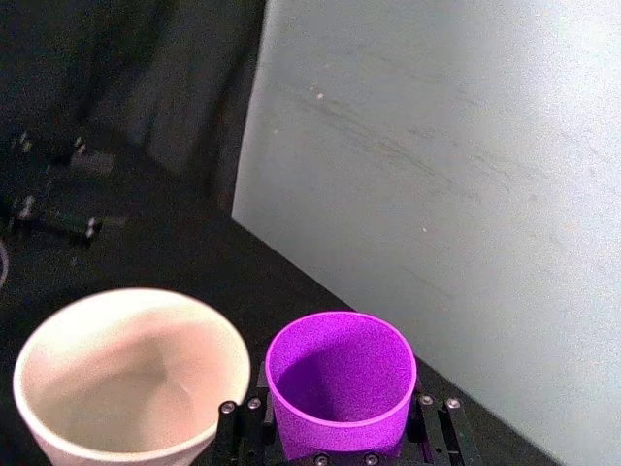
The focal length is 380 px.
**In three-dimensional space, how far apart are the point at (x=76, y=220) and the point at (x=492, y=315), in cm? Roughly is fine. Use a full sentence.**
The point at (x=76, y=220) and the point at (x=492, y=315) sit about 66 cm from each other.

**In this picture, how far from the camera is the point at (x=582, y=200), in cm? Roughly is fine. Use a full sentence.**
The point at (x=582, y=200) has a depth from the camera of 58 cm.

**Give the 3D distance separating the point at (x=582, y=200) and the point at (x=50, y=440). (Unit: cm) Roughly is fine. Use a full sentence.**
The distance of the point at (x=582, y=200) from the point at (x=50, y=440) is about 69 cm.

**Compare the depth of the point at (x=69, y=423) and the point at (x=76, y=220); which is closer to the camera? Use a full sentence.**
Measured from the camera, the closer of the point at (x=69, y=423) and the point at (x=76, y=220) is the point at (x=69, y=423).

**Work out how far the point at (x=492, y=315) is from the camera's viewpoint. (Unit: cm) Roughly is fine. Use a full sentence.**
The point at (x=492, y=315) appears at a camera distance of 69 cm.

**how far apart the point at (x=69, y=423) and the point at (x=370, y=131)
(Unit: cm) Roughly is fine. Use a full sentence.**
The 3D distance between the point at (x=69, y=423) and the point at (x=370, y=131) comes to 66 cm.

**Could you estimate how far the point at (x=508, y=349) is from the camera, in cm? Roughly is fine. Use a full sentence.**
Relative to the camera, the point at (x=508, y=349) sits at a depth of 68 cm.

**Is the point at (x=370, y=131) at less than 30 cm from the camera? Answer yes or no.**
no

